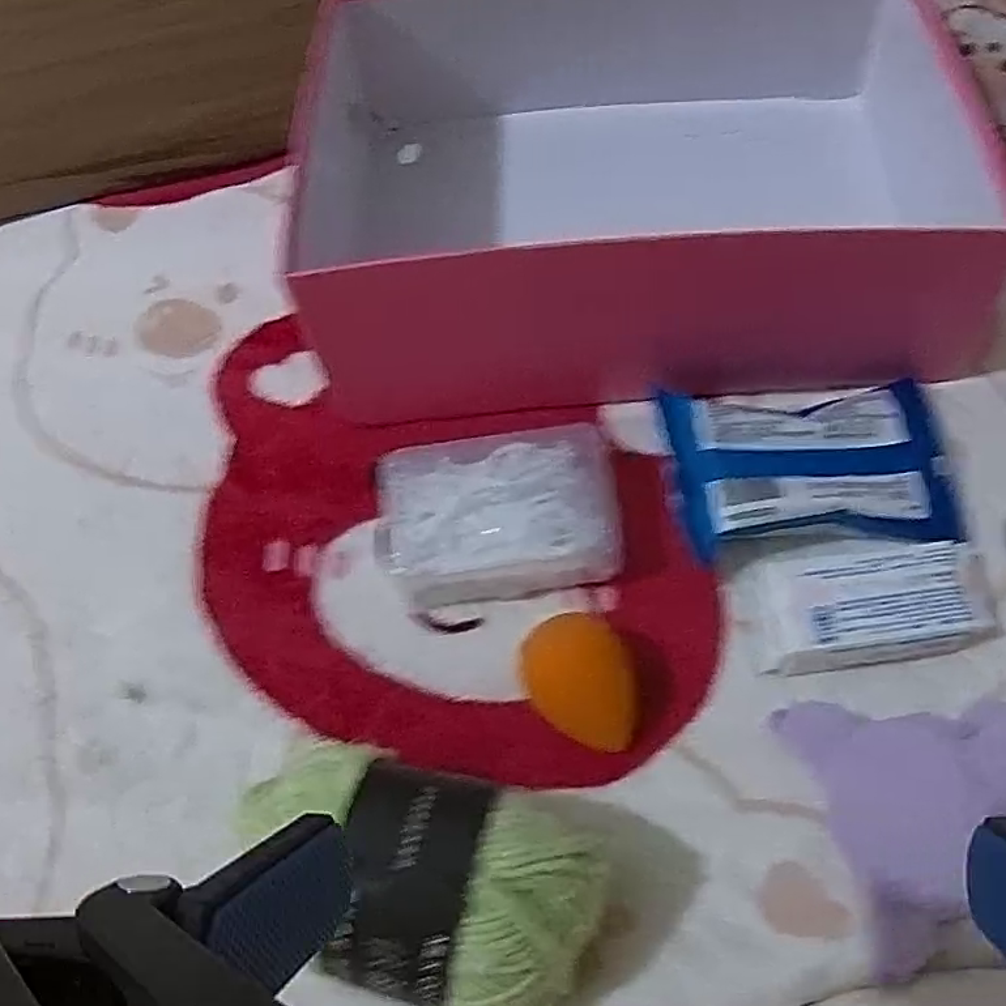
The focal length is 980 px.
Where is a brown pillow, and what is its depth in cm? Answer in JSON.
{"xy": [143, 1], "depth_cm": 40.9}
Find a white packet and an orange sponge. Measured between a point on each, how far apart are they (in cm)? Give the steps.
White packet: at (874, 612), depth ≈ 36.9 cm
Orange sponge: at (583, 683), depth ≈ 34.7 cm
Offset in the image plane ≈ 11.2 cm
Depth offset = 36.9 - 34.7 = 2.2 cm
Total distance = √(offset in the image plane² + depth offset²) = √(11.2² + 2.2²) = 11.4 cm
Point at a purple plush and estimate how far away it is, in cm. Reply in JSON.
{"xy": [940, 805], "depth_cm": 32.9}
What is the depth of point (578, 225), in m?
0.462
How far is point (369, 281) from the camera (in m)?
0.331
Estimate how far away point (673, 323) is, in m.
0.377
